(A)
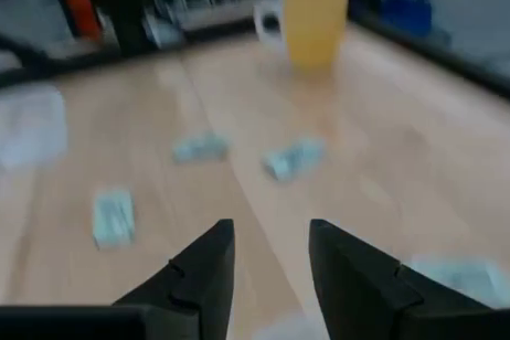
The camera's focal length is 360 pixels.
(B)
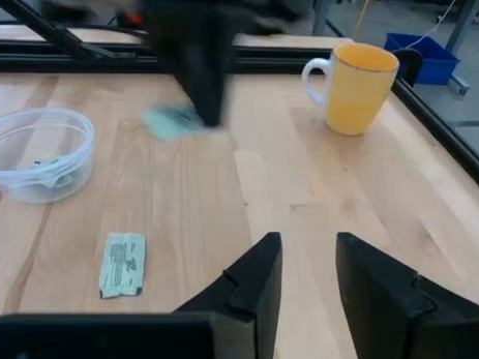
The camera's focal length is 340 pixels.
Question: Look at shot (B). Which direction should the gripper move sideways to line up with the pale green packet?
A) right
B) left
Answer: B

